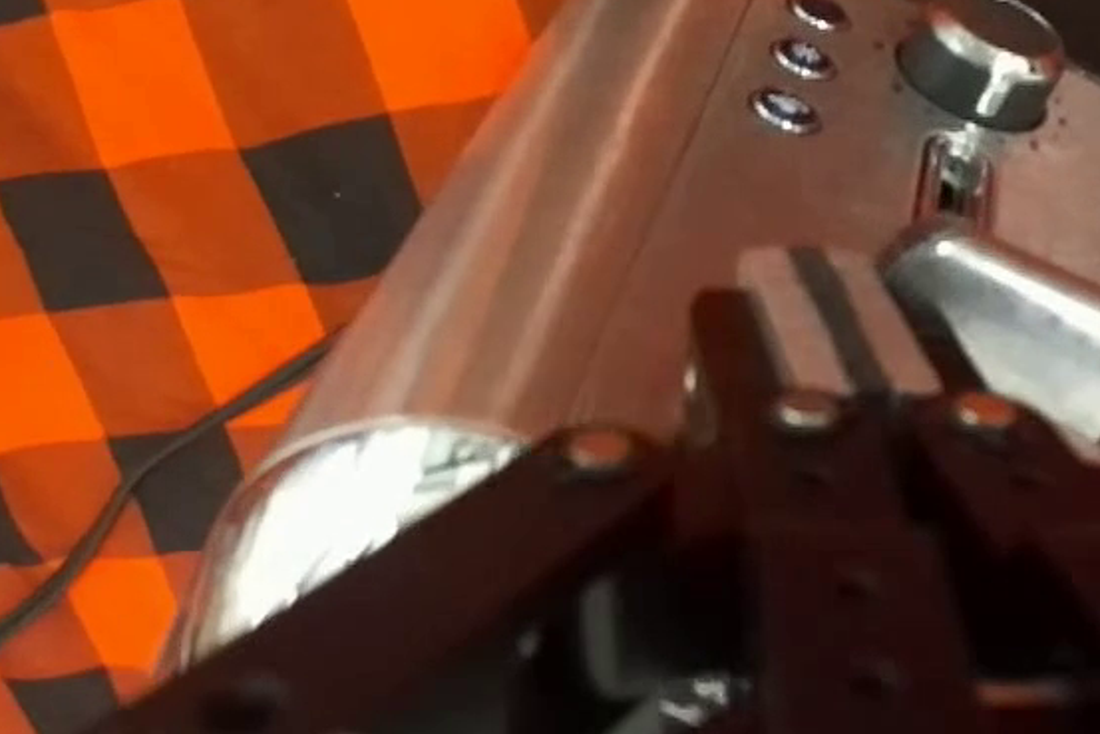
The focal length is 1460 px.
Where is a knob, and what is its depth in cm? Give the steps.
Pixel: (977, 58)
Edge pixels: (919, 24), (1052, 91)
Size in pixels = sqrt((1052 - 919)^2 + (91 - 24)^2) = 149 px
Physical size ≈ 2.5 cm
Depth = focal length * physical size / size in pixels = 1460 * 2.5 / 149 = 24.5 cm
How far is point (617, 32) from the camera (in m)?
0.249
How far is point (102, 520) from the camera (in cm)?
43.2
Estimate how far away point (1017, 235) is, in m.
0.217
